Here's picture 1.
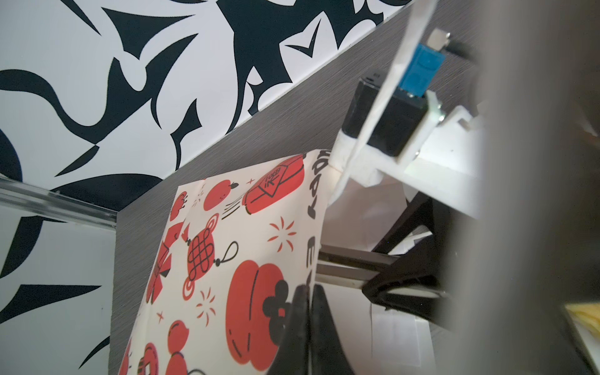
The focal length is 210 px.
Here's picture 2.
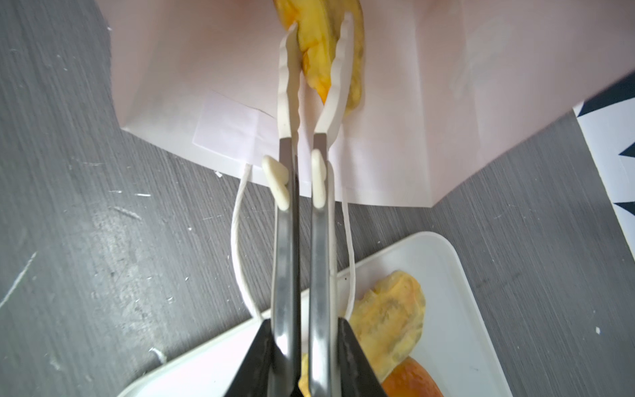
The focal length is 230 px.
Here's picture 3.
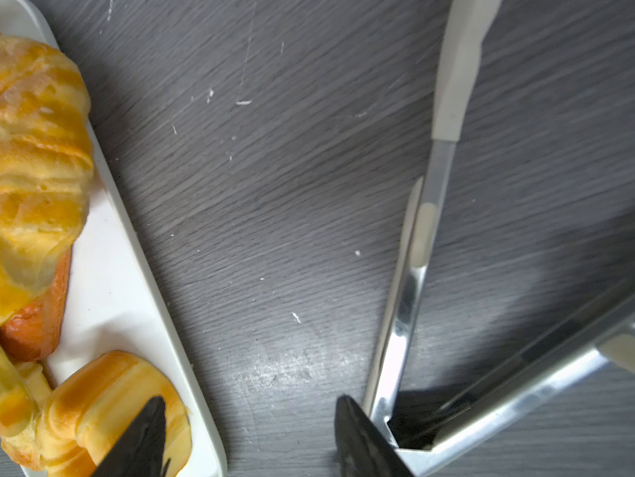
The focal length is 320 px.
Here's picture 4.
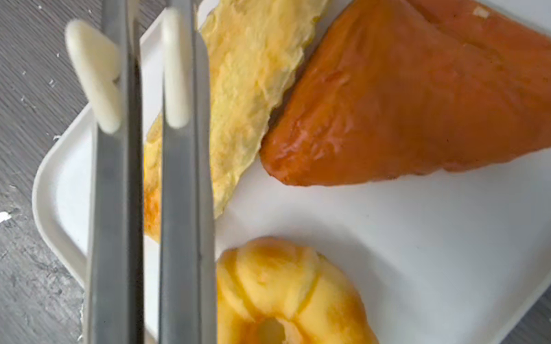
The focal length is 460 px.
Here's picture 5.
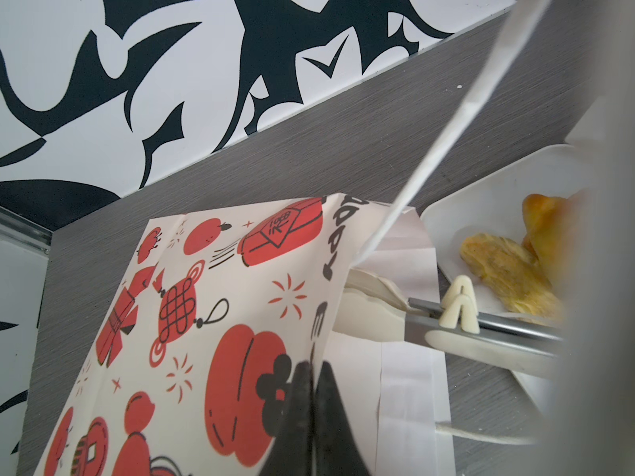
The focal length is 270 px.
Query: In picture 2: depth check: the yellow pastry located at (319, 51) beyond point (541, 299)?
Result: nope
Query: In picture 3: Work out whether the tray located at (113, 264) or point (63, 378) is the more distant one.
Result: point (63, 378)
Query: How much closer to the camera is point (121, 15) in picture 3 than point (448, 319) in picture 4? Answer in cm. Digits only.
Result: 12
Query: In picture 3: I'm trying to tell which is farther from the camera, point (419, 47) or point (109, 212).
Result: point (109, 212)
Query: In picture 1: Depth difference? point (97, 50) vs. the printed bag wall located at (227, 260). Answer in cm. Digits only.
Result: 17
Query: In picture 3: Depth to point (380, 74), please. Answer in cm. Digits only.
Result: 13
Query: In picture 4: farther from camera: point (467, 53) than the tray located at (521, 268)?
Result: nope
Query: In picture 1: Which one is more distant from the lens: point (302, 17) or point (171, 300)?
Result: point (302, 17)
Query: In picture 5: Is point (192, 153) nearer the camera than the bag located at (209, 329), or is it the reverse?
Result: bag located at (209, 329)
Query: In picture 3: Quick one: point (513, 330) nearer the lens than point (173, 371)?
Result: yep
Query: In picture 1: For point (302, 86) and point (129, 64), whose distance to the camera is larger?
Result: point (302, 86)
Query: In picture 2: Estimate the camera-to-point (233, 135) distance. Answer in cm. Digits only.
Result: 19
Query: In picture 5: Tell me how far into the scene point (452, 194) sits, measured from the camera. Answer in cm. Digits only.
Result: 33
